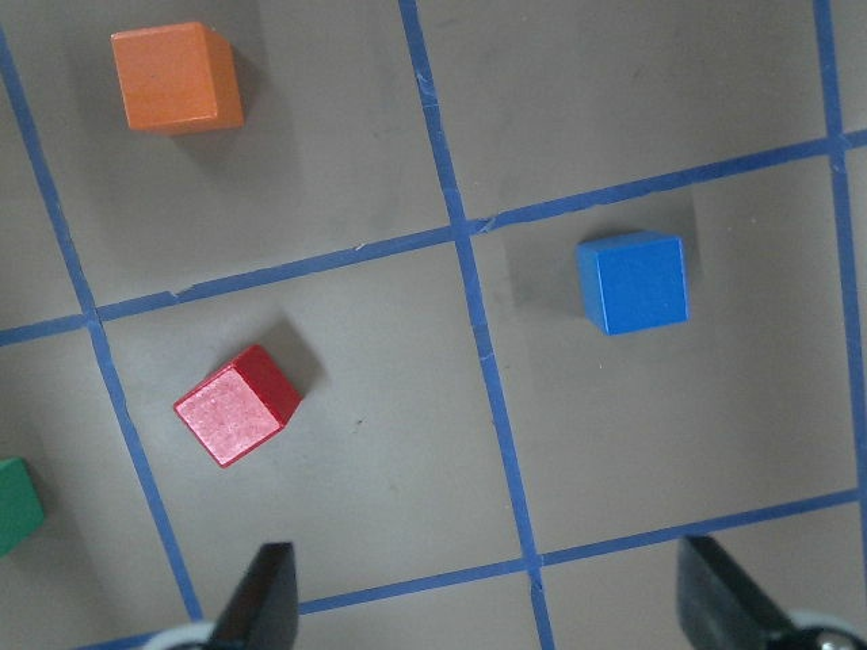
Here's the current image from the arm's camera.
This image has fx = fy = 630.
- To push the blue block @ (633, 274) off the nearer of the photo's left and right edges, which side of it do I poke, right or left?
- left
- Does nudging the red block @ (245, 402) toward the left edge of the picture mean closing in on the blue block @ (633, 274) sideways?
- no
